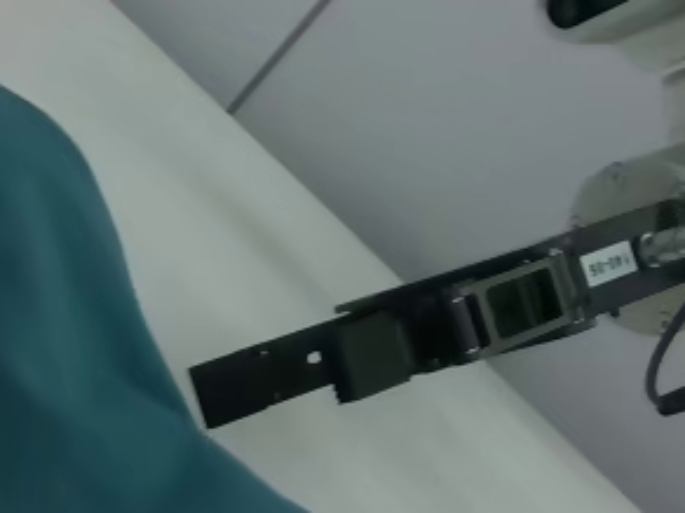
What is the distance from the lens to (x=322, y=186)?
85.0cm

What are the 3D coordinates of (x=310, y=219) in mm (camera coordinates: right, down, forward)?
(-17, -20, 772)

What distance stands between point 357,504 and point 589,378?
33.2cm

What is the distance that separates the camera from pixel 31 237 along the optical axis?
0.316 meters

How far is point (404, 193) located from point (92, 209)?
1.682 ft

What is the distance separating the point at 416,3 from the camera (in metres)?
0.821

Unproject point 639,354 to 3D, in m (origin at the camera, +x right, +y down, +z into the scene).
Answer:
(0.164, 0.055, 0.821)

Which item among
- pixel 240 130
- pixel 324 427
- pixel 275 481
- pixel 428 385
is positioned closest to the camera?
pixel 275 481

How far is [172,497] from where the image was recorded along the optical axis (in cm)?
30.3

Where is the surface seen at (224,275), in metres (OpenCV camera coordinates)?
(-0.051, 0.008, 0.611)

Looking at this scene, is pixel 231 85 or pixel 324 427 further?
pixel 231 85

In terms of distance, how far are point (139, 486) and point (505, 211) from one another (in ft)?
1.813

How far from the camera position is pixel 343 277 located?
2.400 feet

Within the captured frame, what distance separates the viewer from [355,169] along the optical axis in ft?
2.768

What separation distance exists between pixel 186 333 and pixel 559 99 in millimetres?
353

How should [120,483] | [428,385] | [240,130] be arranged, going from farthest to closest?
[240,130] → [428,385] → [120,483]

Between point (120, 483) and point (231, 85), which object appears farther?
point (231, 85)

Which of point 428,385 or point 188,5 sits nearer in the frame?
point 428,385

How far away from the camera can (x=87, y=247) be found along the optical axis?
1.074ft

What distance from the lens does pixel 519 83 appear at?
818 mm

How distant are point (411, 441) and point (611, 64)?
28.6 centimetres

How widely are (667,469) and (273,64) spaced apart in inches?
12.74

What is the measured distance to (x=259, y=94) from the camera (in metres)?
0.849
